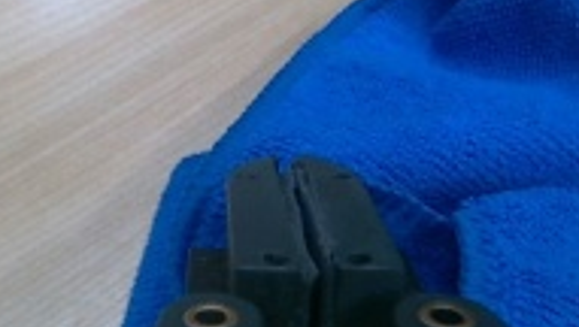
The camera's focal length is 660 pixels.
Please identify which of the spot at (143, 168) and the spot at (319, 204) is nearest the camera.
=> the spot at (319, 204)
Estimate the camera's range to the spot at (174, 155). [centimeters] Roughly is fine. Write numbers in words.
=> seventeen centimetres
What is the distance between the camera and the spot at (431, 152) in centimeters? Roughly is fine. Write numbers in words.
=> fourteen centimetres
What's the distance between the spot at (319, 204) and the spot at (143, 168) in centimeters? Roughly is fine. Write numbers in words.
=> eight centimetres
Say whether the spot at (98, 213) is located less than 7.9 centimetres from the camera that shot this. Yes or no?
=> no
